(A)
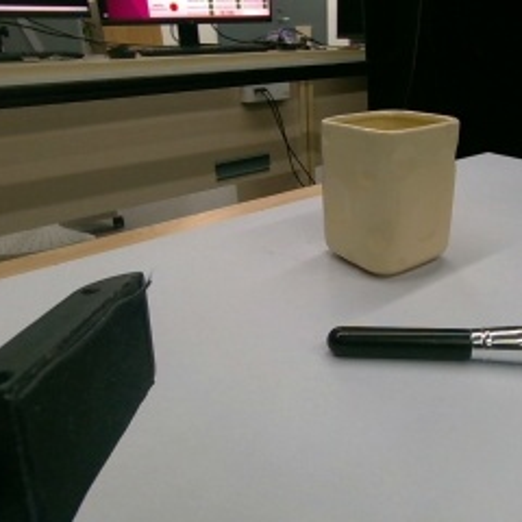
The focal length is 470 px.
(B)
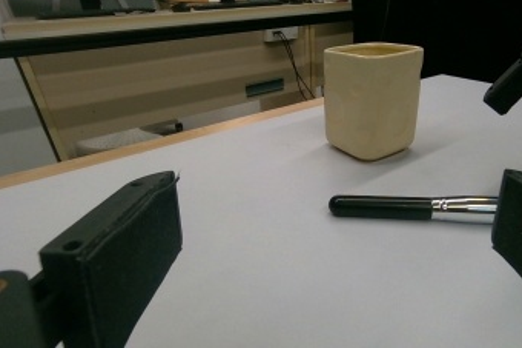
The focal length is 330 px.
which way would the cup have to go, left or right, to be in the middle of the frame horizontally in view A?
left

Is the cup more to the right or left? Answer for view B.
right

